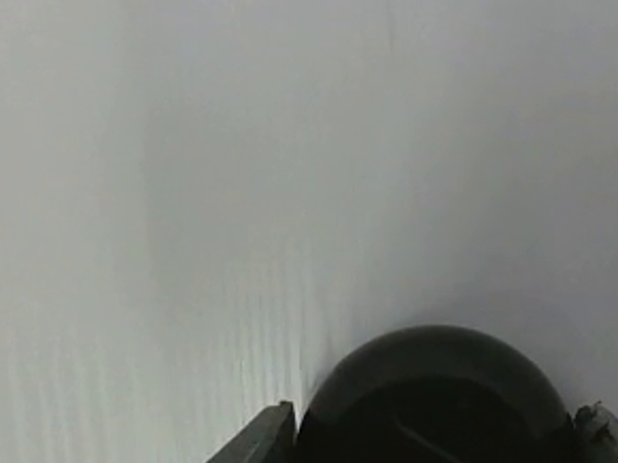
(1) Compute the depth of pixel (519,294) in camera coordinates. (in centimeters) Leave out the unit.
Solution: 14.7
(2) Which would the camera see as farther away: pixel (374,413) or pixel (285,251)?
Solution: pixel (285,251)
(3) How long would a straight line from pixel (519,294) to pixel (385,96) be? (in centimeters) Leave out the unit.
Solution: 4.3
